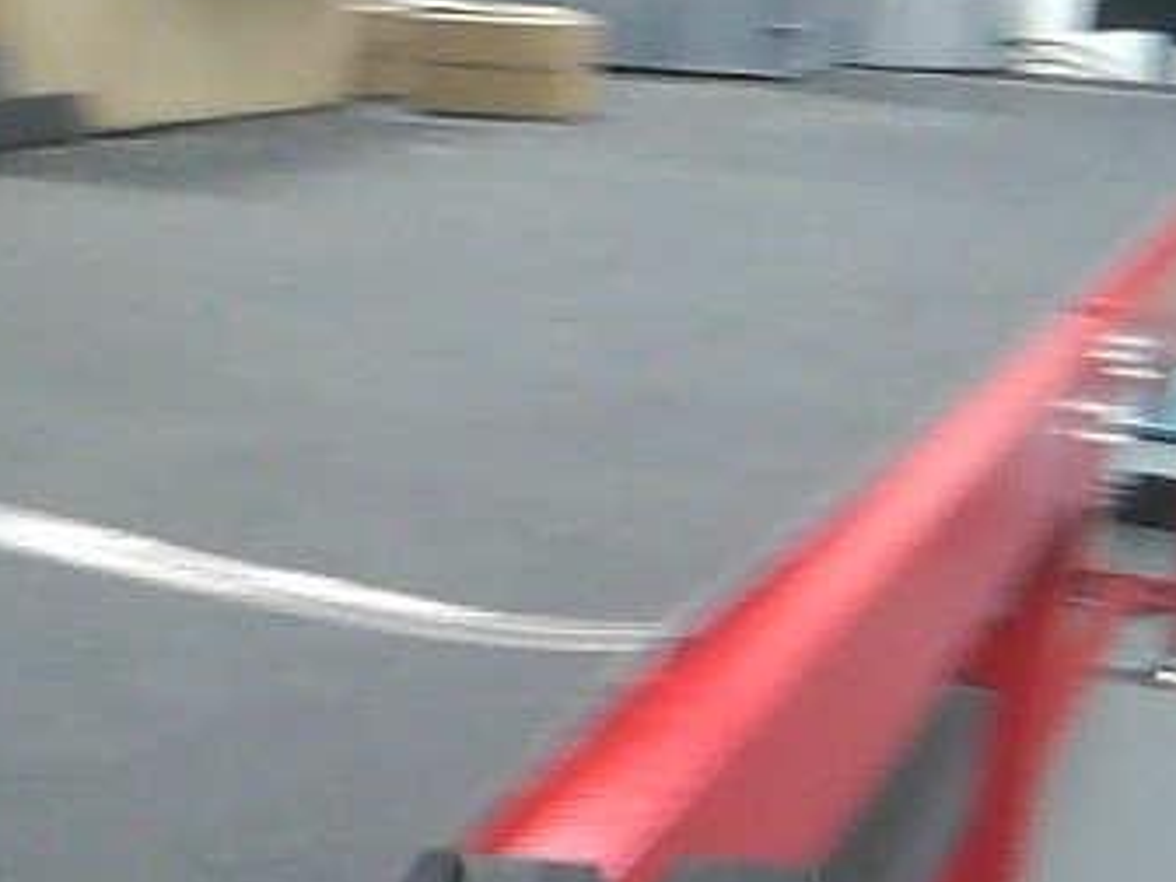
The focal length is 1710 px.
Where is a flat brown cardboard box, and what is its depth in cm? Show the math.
Location: (477, 61)
Endpoints: (410, 54), (595, 67)
Size in the image = sqrt((595 - 410)**2 + (67 - 54)**2) = 185 px
Physical size ~ 19.6 cm
Depth = focal length * physical size / size in the image = 1710 * 19.6 / 185 = 181.2 cm
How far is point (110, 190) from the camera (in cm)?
116.0
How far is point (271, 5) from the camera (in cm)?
168.3
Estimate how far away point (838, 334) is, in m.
0.877
